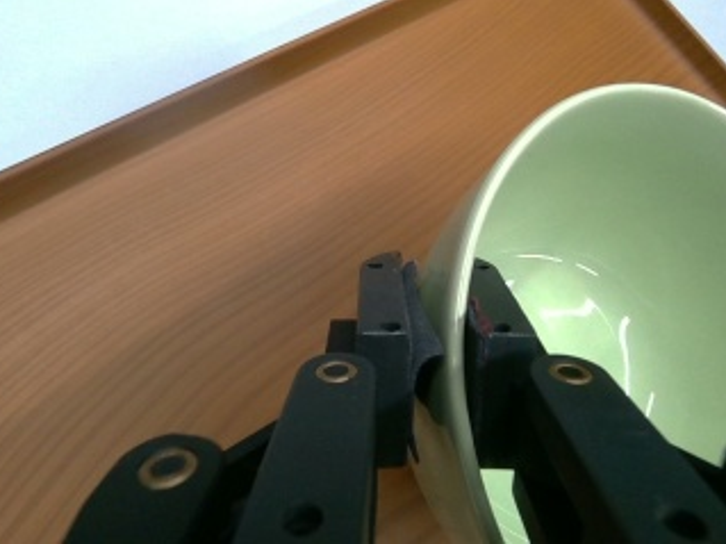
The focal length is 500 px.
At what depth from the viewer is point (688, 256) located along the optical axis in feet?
0.425

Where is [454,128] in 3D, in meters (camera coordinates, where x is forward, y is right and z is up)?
(0.206, 0.038, 0.060)

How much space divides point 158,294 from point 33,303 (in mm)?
33

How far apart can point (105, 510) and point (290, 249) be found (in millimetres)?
122

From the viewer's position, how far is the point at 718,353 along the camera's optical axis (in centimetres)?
12.8

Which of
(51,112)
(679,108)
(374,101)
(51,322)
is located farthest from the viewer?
(374,101)

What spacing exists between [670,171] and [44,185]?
0.563ft

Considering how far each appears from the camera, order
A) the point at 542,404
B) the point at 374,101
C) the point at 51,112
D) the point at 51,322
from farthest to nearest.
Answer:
1. the point at 374,101
2. the point at 51,112
3. the point at 51,322
4. the point at 542,404

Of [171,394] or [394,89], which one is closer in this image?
[171,394]

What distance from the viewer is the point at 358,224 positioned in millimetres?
179

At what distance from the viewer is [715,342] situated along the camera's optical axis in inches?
5.07

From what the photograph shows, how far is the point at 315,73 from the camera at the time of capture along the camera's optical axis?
19.4 cm

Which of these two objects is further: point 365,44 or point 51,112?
point 365,44

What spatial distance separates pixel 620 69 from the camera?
0.816 ft

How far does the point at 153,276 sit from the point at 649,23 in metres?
0.285

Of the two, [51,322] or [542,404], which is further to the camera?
[51,322]

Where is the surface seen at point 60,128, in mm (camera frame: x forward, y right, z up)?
(162, -98, 46)

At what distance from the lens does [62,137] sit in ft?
0.527

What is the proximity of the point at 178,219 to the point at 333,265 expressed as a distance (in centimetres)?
5.2

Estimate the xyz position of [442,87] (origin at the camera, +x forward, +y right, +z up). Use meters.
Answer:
(0.211, 0.034, 0.079)

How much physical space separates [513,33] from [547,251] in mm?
137

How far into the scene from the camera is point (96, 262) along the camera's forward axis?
150mm

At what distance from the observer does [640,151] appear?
111mm
